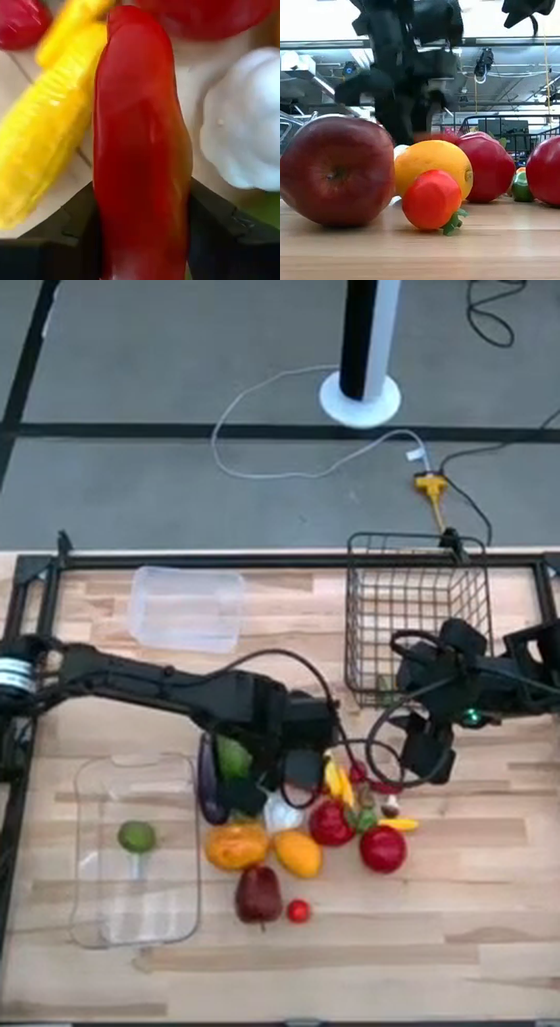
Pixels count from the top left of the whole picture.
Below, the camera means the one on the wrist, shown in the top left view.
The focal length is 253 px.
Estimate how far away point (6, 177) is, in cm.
12.1
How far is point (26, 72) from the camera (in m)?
0.151
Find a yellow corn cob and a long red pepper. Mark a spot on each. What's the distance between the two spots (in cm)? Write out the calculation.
Yellow corn cob: at (35, 133), depth ≈ 12.0 cm
Long red pepper: at (138, 140), depth ≈ 7.3 cm
Offset across the image ≈ 4.6 cm
Depth offset = 12.0 - 7.3 = 4.7 cm
Total distance = sqrt(offset across the image^2 + depth offset^2) = sqrt(4.6^2 + 4.7^2) = 6.6 cm
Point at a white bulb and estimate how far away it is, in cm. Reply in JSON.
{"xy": [271, 117], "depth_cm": 8.9}
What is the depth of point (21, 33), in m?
0.131
